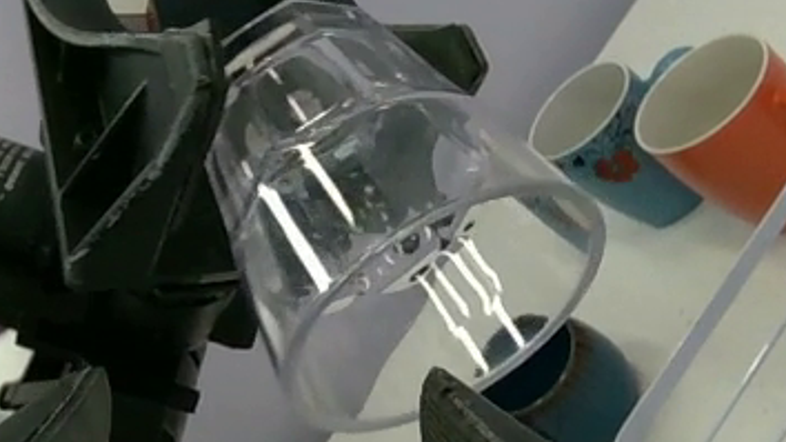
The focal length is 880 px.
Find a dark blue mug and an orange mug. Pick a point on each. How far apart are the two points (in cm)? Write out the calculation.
Dark blue mug: at (585, 129), depth: about 58.4 cm
Orange mug: at (731, 118), depth: about 44.8 cm
Offset across the image: about 3.1 cm
Depth offset = 58.4 - 44.8 = 13.6 cm
Total distance = sqrt(offset across the image^2 + depth offset^2) = sqrt(3.1^2 + 13.6^2) = 13.9 cm
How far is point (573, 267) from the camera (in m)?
0.158
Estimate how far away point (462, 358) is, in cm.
16.5
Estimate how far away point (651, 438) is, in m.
0.508
